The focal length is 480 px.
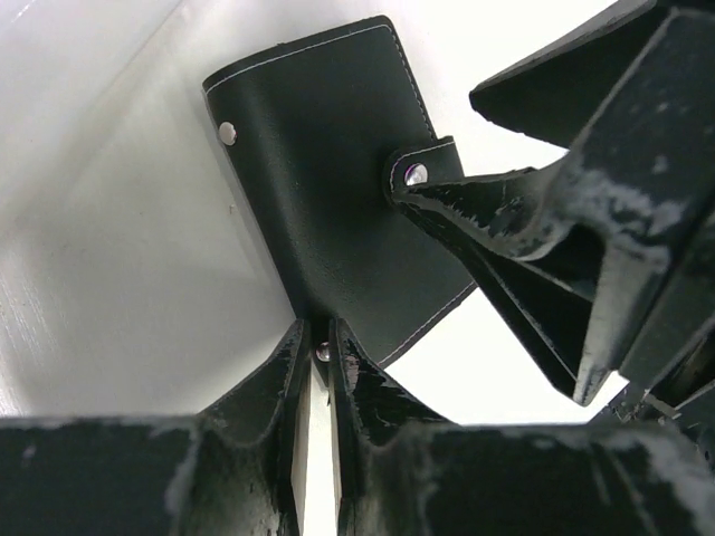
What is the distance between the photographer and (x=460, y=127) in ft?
0.684

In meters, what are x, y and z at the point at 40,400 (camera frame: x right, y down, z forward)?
(-0.078, 0.033, 0.113)

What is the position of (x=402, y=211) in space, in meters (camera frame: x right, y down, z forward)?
(0.014, -0.019, 0.160)

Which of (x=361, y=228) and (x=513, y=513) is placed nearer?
(x=513, y=513)

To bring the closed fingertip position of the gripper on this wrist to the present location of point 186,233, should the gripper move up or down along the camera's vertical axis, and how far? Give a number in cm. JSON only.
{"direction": "up", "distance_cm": 2.9}

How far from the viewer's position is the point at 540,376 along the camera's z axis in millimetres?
230

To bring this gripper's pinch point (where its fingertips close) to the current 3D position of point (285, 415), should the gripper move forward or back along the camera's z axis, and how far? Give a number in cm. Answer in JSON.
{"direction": "back", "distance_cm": 7.2}

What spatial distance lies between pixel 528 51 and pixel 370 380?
0.692ft

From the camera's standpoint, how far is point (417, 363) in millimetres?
186

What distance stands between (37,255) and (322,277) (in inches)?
3.07

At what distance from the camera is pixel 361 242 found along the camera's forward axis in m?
0.158

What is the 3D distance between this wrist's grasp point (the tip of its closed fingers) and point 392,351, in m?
0.030

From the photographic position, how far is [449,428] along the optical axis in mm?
33

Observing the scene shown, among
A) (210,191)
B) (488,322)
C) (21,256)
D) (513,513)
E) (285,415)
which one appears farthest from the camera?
(488,322)

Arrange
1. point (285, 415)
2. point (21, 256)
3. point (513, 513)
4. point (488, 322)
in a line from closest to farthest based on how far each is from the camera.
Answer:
point (513, 513) → point (285, 415) → point (21, 256) → point (488, 322)

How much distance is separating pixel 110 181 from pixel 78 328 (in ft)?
0.131

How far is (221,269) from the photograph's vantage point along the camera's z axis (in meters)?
0.142

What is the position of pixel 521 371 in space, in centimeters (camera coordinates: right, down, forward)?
(7.3, 4.7, 22.2)

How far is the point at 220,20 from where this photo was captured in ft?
0.483

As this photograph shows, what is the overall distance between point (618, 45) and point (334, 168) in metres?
0.080

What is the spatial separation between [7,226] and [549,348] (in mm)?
138

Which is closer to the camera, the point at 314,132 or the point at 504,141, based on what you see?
the point at 314,132

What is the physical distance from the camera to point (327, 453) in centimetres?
16.1

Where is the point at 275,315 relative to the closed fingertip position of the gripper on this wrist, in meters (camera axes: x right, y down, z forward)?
(-0.014, -0.004, 0.003)

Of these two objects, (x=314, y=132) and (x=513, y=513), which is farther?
(x=314, y=132)

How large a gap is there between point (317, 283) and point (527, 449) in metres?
0.121

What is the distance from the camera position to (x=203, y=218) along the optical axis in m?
0.140
